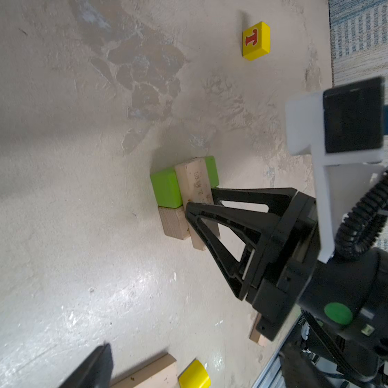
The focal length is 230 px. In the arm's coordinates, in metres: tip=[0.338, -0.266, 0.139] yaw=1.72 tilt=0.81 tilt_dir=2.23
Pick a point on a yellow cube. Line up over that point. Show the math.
Yellow cube: at (255, 40)
Going straight down, the gripper lands at: (88, 257)
Error right in the image ~ 0.203 m
Error up in the image ~ 0.215 m
Image right, in the arm's axes = (cos(yaw), sin(yaw)) = (cos(1.72), sin(1.72)) = (-0.149, 0.989)
Image up, in the arm's axes = (-sin(yaw), cos(yaw)) = (-0.989, -0.149)
Move = error right * image right + error up * image up = 0.203 * (-0.149, 0.989) + 0.215 * (-0.989, -0.149) = (-0.243, 0.169) m
Goal = tip + move = (0.338, -0.266) + (-0.243, 0.169) = (0.095, -0.097) m
Length of the move = sqrt((-0.243)**2 + 0.169**2) = 0.296 m
Already lined up (within 0.02 m)? 0.296 >= 0.02, so no
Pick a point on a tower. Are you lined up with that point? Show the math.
Tower: at (194, 176)
Going straight down, the gripper lands at: (88, 257)
Error right in the image ~ 0.075 m
Error up in the image ~ 0.060 m
Image right, in the arm's axes = (cos(yaw), sin(yaw)) = (cos(1.72), sin(1.72)) = (-0.149, 0.989)
Image up, in the arm's axes = (-sin(yaw), cos(yaw)) = (-0.989, -0.149)
Move = error right * image right + error up * image up = 0.075 * (-0.149, 0.989) + 0.060 * (-0.989, -0.149) = (-0.071, 0.065) m
Goal = tip + move = (0.338, -0.266) + (-0.071, 0.065) = (0.267, -0.201) m
Length of the move = sqrt((-0.071)**2 + 0.065**2) = 0.096 m
Lined up (within 0.02 m)? 0.096 >= 0.02, so no
